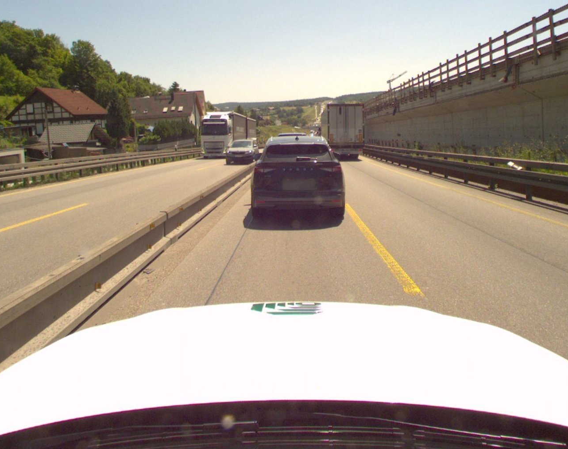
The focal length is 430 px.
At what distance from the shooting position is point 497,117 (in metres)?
20.5

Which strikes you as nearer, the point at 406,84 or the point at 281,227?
the point at 281,227

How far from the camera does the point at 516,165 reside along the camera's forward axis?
10.7m

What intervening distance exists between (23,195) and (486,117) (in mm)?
20870

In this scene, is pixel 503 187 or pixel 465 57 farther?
pixel 465 57

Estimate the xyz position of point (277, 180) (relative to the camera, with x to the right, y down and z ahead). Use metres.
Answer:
(-0.11, -0.78, 7.57)

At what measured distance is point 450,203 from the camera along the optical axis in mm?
9809

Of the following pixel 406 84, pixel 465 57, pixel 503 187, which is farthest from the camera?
pixel 406 84

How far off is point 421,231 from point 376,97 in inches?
1616

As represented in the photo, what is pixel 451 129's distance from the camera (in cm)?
2676

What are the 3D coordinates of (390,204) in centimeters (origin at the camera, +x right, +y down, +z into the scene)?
(242, -49, 992)

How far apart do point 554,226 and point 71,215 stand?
9.35 meters

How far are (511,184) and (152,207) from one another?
10439 millimetres

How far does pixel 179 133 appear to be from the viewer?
62.4 meters

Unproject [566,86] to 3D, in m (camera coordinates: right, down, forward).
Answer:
(9.81, -4.71, 14.36)

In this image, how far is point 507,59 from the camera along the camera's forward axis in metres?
16.5

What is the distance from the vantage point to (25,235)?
755cm

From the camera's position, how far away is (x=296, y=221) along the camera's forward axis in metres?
8.06

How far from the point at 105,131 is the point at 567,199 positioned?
57509mm

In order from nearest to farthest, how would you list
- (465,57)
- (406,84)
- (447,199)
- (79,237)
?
(79,237) < (447,199) < (465,57) < (406,84)

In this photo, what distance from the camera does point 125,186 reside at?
48.4ft

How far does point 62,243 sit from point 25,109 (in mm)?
61431

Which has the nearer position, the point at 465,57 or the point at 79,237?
the point at 79,237
